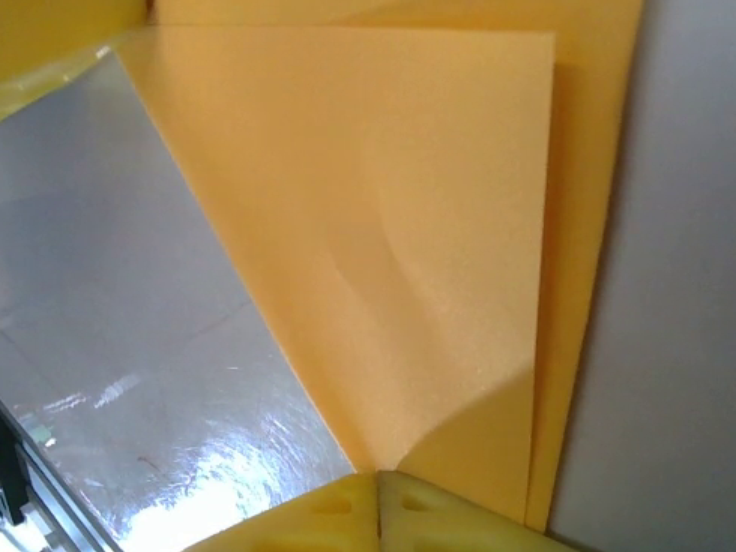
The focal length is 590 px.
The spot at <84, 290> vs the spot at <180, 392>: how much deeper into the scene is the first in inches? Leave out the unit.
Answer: 0.9
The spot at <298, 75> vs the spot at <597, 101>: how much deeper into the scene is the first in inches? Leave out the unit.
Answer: 1.0
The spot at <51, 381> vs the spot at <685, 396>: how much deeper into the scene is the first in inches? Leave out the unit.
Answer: 6.1
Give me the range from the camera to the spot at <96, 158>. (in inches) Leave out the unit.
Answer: 5.1
